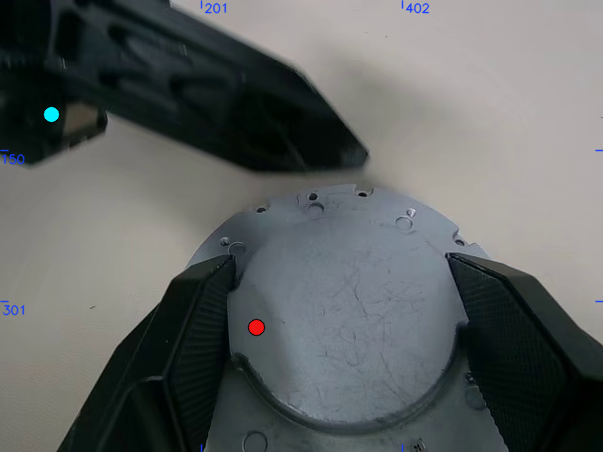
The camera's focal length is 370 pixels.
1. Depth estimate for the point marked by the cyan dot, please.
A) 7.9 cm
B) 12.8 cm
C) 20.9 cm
A
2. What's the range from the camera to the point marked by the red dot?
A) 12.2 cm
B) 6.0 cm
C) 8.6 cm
C
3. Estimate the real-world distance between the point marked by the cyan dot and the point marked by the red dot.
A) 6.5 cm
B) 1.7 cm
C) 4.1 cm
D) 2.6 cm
A
